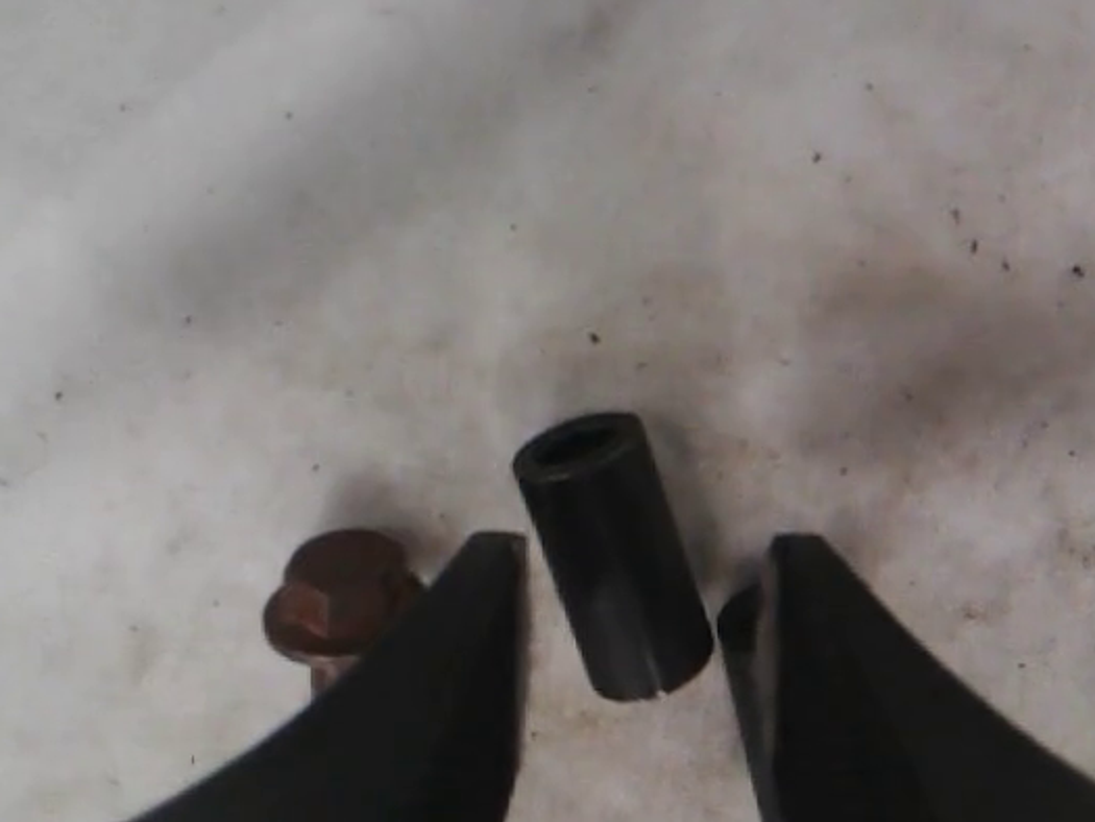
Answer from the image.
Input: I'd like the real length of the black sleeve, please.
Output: 3.7 cm
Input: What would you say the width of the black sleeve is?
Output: 1.7 cm
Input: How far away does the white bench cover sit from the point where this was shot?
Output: 13.5 cm
